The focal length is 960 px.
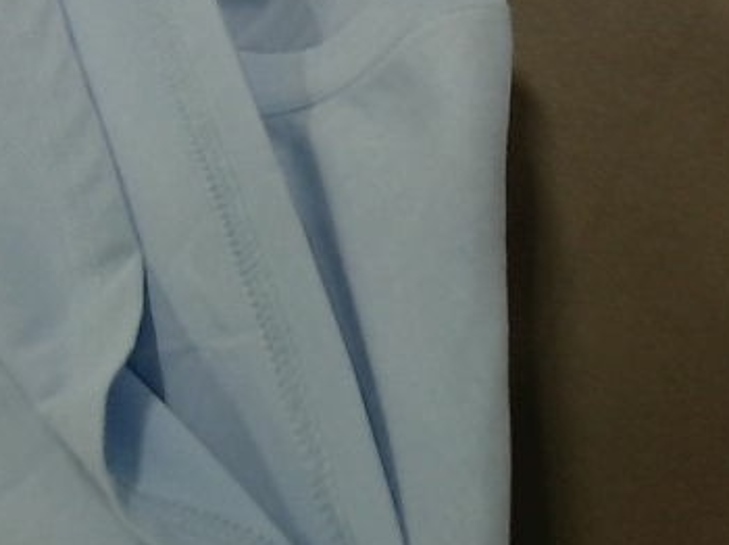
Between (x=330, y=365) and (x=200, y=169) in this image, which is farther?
(x=200, y=169)

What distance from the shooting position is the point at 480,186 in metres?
0.211

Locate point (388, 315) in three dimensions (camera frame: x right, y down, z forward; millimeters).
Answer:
(5, 9, 207)

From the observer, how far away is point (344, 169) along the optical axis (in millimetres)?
231

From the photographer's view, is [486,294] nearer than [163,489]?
Yes

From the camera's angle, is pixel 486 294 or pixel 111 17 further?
pixel 111 17

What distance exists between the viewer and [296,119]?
245 millimetres

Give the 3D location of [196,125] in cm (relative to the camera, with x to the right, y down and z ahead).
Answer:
(-4.1, -3.6, 23.9)

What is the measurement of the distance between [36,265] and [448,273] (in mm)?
124

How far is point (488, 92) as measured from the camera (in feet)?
0.717

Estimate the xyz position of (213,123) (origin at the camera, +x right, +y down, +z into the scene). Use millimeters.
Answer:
(-37, -36, 236)

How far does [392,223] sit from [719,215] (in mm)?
78

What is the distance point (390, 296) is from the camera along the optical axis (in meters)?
0.209

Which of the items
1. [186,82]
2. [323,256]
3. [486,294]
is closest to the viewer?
[486,294]

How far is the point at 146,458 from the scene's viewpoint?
233 mm

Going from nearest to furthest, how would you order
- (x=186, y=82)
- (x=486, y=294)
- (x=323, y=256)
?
(x=486, y=294)
(x=323, y=256)
(x=186, y=82)

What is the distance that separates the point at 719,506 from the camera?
21.7 cm

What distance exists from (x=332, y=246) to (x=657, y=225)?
0.257 feet

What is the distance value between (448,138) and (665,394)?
3.09 inches

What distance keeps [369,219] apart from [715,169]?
0.275 feet

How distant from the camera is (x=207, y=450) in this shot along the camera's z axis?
0.226 meters

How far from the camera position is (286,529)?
8.06 inches

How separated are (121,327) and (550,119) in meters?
0.121
